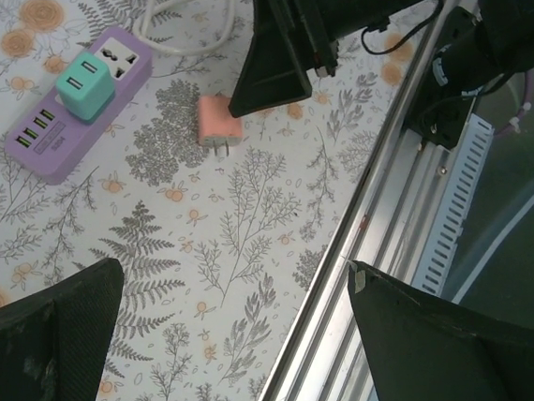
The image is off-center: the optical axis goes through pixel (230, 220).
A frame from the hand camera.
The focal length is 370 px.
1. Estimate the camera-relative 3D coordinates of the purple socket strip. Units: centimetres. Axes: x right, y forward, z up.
(-14.5, 31.8, 7.0)
